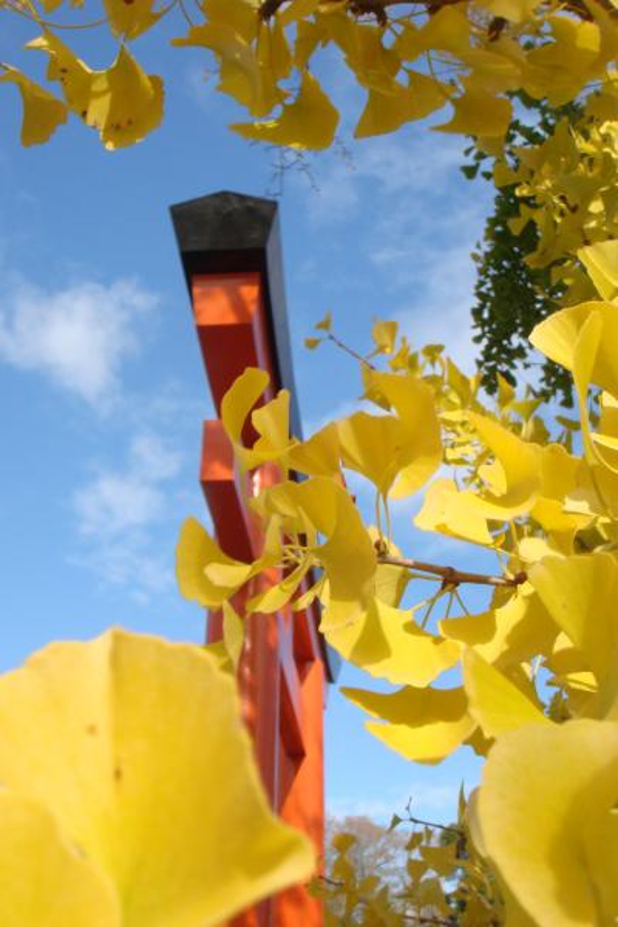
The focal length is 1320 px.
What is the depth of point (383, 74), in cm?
64.3
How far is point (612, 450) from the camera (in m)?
0.543
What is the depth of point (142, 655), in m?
0.422
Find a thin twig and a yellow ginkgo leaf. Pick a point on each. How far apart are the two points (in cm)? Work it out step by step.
Thin twig: pixel (453, 573), depth ≈ 59.4 cm
Yellow ginkgo leaf: pixel (337, 544), depth ≈ 53.8 cm
Gap in the image plane ≈ 5.6 cm
Depth gap = 59.4 - 53.8 = 5.6 cm
Distance = √(gap in the image plane² + depth gap²) = √(5.6² + 5.6²) = 7.9 cm
